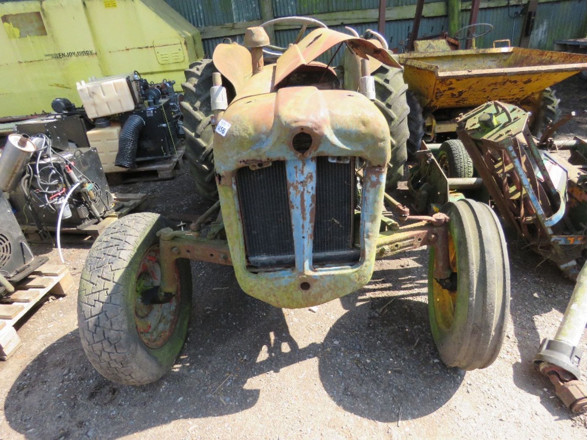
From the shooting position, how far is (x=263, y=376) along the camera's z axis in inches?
98.0

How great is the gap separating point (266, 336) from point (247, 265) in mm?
847

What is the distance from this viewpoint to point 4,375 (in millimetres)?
2684

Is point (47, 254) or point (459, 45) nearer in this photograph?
point (47, 254)

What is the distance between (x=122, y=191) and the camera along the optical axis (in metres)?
5.61

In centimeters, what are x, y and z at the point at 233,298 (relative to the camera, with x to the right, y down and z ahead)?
(-50, 66, 322)

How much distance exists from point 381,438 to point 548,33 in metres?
11.4

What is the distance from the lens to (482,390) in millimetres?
2324

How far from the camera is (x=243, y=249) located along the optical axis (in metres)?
2.13

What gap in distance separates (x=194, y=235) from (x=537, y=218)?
262cm

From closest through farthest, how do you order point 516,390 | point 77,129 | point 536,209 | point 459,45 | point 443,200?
point 516,390 → point 536,209 → point 443,200 → point 77,129 → point 459,45

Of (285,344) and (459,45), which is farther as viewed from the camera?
(459,45)

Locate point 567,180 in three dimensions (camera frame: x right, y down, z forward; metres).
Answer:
(2.29, -0.33, 3.18)

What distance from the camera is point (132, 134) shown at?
17.2 ft

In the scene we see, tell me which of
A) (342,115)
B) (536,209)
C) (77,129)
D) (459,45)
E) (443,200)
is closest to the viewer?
(342,115)

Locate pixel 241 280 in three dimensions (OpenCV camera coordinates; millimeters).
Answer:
(-288, 336, 2121)

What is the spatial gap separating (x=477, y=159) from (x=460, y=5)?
25.3 feet

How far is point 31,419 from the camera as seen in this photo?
2.34m

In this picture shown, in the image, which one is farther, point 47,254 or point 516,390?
point 47,254

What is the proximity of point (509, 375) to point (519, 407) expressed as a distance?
228mm

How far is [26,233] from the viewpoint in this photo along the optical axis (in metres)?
4.26

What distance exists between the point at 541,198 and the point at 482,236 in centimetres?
127

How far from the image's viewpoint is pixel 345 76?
3.13 metres
